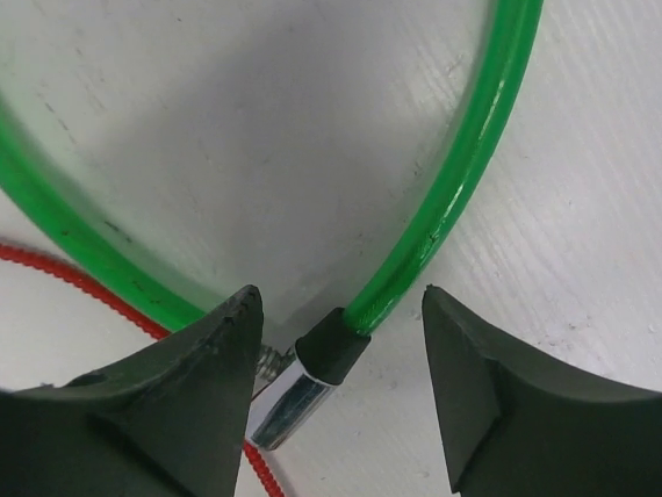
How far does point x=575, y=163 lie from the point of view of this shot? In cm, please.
About 14.2 centimetres
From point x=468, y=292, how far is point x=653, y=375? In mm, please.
About 82 millimetres
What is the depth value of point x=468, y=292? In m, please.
About 0.160 metres
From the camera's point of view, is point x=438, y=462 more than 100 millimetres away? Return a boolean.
True
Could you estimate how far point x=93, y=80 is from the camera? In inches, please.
About 5.6 inches
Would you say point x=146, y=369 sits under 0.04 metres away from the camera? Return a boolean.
False
